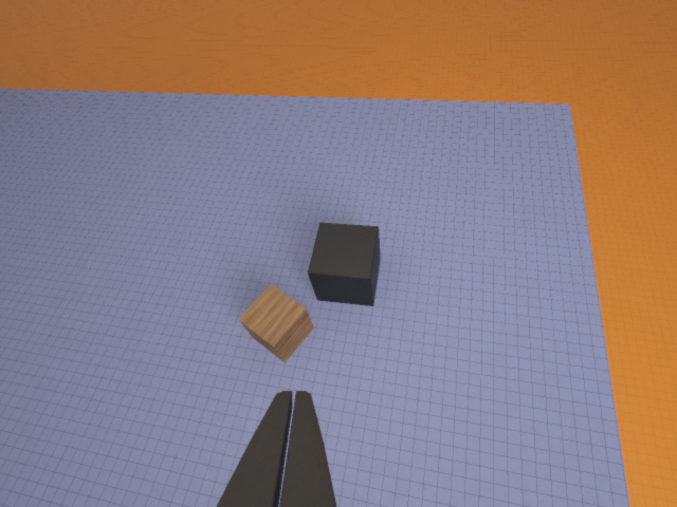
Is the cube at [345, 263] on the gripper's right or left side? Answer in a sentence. For alignment with the cube at [345, 263], the direction of travel is right.
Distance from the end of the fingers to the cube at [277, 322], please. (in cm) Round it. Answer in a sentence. The Euclidean distance from the gripper fingertips to the cube at [277, 322] is 22 cm.
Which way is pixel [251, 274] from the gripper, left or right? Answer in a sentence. Relative to the end effector, pixel [251, 274] falls on the left.
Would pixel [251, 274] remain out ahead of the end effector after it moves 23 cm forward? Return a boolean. true
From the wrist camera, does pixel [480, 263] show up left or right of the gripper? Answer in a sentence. Horizontally, pixel [480, 263] is offset from the gripper to the right.
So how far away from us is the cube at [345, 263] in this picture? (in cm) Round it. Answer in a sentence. Looking through the camera, the cube at [345, 263] is about 33 cm away.
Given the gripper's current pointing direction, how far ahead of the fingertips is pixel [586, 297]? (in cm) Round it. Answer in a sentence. Along the tool axis, pixel [586, 297] sits beyond the tool tip by 23 cm.
